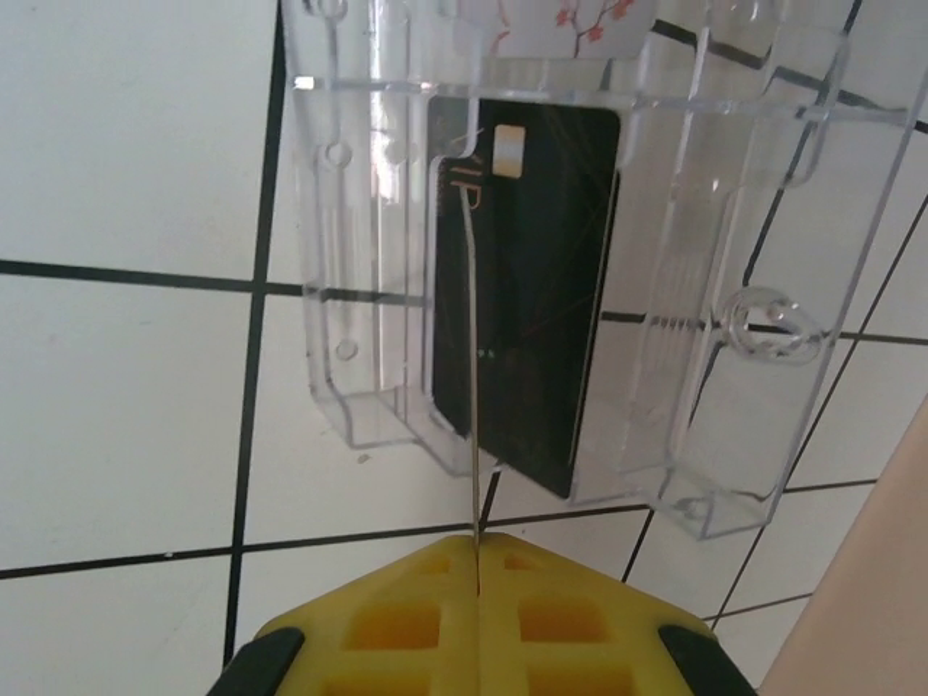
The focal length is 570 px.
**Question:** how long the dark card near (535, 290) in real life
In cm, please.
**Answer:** about 9.1cm

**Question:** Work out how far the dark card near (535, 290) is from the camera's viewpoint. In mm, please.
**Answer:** about 135mm

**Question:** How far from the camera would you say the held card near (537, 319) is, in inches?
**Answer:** about 5.4in

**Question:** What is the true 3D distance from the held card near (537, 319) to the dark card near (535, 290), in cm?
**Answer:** about 0.7cm

